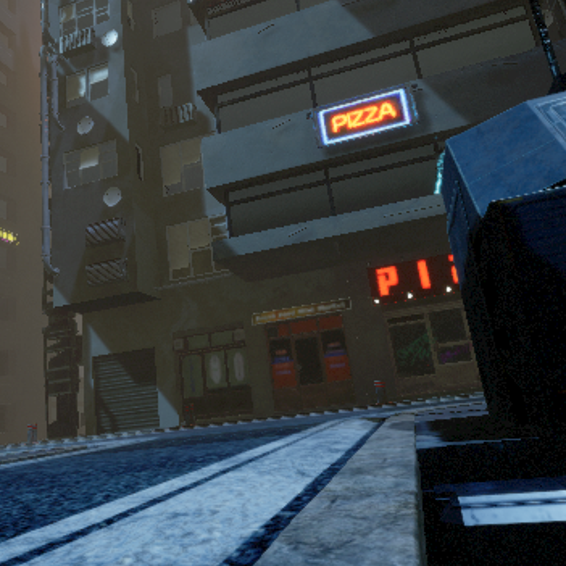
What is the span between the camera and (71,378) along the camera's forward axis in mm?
16955

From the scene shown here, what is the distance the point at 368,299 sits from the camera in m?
15.1

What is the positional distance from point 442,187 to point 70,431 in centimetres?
1554

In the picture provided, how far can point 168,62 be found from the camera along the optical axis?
1835 centimetres

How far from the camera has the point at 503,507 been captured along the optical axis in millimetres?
2150

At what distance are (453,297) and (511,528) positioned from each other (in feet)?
43.0

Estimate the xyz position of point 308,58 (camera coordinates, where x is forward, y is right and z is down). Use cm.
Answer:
(1369, 65, -599)

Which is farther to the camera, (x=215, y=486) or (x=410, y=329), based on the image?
(x=410, y=329)

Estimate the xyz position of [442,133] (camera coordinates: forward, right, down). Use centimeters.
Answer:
(1250, 374, -358)

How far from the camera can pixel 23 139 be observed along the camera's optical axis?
31.7m

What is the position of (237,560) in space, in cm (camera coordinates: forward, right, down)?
(111, -10, 59)

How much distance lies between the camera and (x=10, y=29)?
3228 cm

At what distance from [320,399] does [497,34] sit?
10.5m

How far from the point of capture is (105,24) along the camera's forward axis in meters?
17.5

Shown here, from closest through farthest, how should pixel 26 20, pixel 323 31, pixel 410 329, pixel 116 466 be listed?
pixel 116 466 → pixel 323 31 → pixel 410 329 → pixel 26 20

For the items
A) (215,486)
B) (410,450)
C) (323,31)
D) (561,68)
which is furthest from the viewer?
(323,31)

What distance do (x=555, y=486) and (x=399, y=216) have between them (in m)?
10.4

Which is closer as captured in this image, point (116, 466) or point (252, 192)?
point (116, 466)

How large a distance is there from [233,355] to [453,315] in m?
6.56

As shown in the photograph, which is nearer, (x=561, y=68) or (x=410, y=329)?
(x=561, y=68)

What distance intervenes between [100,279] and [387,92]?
9.55 meters

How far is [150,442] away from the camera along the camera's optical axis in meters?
6.89

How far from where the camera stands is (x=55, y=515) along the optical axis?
176cm
